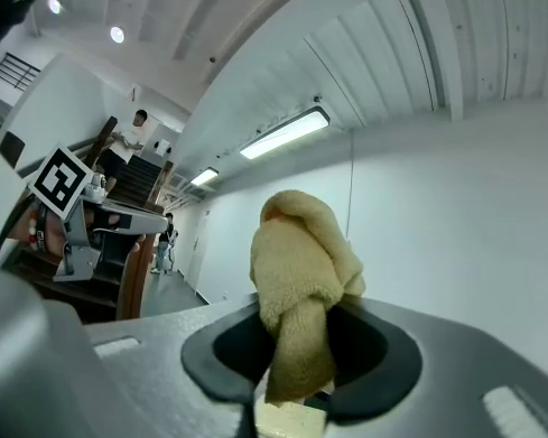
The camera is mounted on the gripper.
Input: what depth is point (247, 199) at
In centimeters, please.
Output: 285.1 centimeters.
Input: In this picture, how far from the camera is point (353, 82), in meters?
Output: 1.087 meters.
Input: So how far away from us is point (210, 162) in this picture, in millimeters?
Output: 3223 millimeters.
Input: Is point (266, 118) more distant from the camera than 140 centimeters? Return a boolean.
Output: True
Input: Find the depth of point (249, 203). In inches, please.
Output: 109.0 inches.
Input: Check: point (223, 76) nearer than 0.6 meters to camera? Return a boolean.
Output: False
